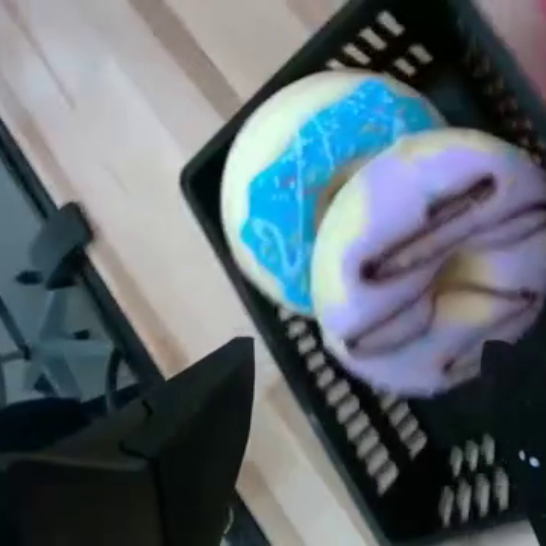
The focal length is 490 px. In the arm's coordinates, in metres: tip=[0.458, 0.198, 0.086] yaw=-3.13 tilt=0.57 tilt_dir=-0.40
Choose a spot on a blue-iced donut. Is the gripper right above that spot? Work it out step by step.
Blue-iced donut: at (294, 175)
Where the gripper would land: (421, 331)
Offset right in the picture ≈ -0.037 m
Offset up in the picture ≈ 0.042 m
Picture right, in the arm's axes = (cos(yaw), sin(yaw)) = (cos(-3.13), sin(-3.13)) = (-1.000, -0.012)
Picture up, in the arm's axes = (-sin(yaw), cos(yaw)) = (0.012, -1.000)
Move = offset right · picture right + offset up · picture up = -0.037 · (-1.000, -0.012) + 0.042 · (0.012, -1.000) = (0.038, -0.042) m
Target = tip + move = (0.458, 0.198) + (0.038, -0.042) = (0.496, 0.156) m
Length of the move = √(0.038² + (-0.042)²) = 0.057 m
Lined up (within 0.02 m)? 0.057 ≥ 0.02, so no
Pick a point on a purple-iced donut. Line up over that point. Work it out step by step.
Purple-iced donut: at (445, 273)
Where the gripper would land: (421, 331)
Offset right in the picture ≈ 0.003 m
Offset up in the picture ≈ 0.015 m
Picture right, in the arm's axes = (cos(yaw), sin(yaw)) = (cos(-3.13), sin(-3.13)) = (-1.000, -0.012)
Picture up, in the arm's axes = (-sin(yaw), cos(yaw)) = (0.012, -1.000)
Move = offset right · picture right + offset up · picture up = 0.003 · (-1.000, -0.012) + 0.015 · (0.012, -1.000) = (-0.003, -0.015) m
Target = tip + move = (0.458, 0.198) + (-0.003, -0.015) = (0.455, 0.183) m
Length of the move = √((-0.003)² + (-0.015)²) = 0.015 m
Lined up before the move (within 0.02 m)? 0.015 < 0.02, so yes
